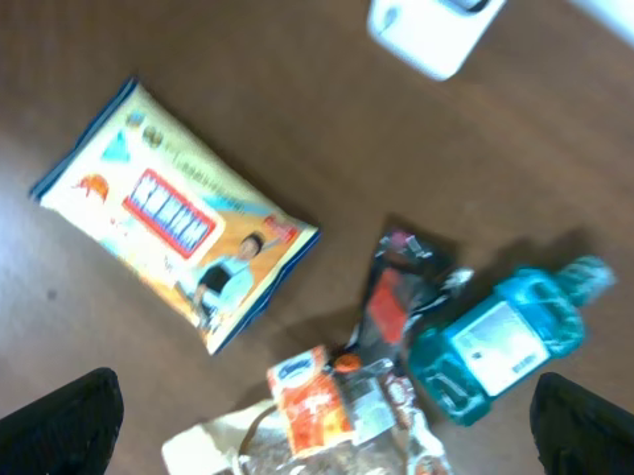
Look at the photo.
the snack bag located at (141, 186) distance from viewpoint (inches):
14.7
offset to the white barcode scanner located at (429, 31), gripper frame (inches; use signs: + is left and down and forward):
-3.3, -3.1, 12.3
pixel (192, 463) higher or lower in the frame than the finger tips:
lower
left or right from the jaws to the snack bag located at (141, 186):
left
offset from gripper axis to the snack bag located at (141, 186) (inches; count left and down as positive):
6.4, 1.7
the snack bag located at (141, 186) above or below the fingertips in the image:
above
